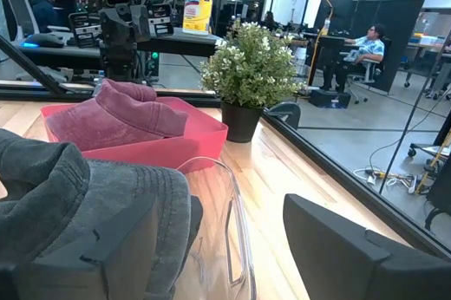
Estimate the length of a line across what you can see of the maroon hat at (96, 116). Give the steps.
True size ≈ 16.8 cm
Opposite edges: (46, 124), (167, 105)
Size in pixels = √((167 − 46)² + (124 − 105)²) = 122 px
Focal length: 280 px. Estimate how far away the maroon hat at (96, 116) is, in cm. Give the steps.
Depth = focal length × true size ÷ size in pixels = 280 × 16.8 ÷ 122 = 38.6 cm
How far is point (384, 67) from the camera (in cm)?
487.7
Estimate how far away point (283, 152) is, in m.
0.562
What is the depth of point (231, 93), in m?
0.499
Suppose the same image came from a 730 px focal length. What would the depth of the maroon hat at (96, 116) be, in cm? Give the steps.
Depth = focal length × true size ÷ size in pixels = 730 × 16.8 ÷ 122 = 100.5 cm
